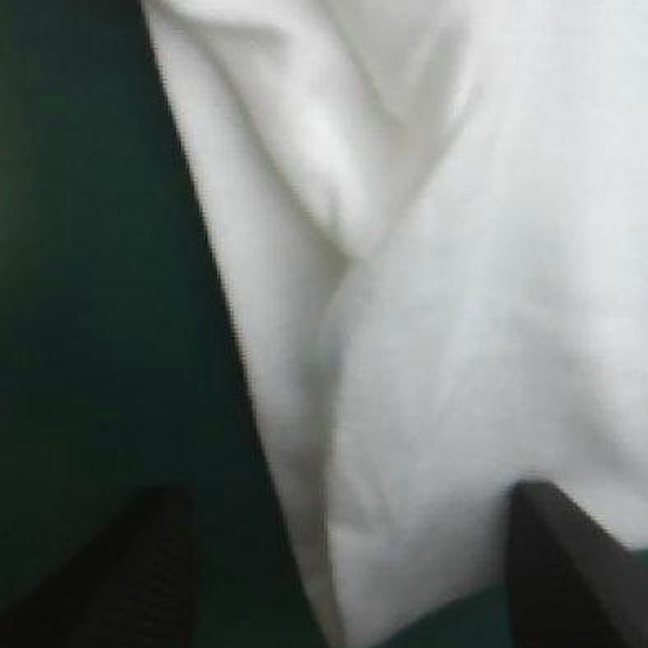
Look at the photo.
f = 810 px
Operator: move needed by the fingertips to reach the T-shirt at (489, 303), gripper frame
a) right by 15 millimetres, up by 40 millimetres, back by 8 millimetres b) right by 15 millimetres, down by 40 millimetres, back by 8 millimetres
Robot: a) right by 15 millimetres, up by 40 millimetres, back by 8 millimetres
